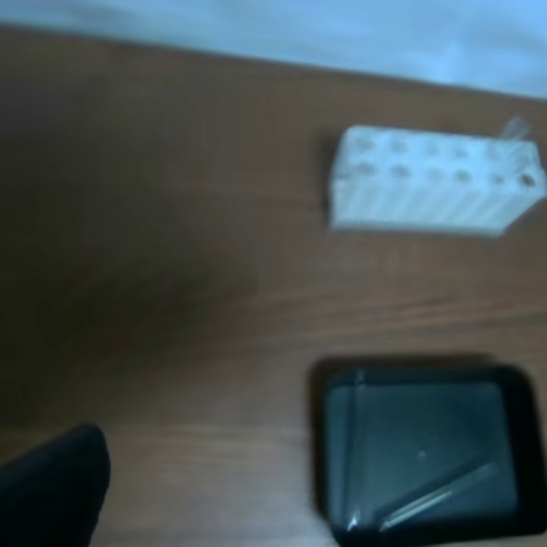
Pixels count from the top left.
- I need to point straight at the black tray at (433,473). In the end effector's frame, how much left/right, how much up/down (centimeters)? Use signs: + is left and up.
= (-6.2, -26.3)
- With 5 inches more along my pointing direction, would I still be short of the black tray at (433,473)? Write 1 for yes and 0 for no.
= 1
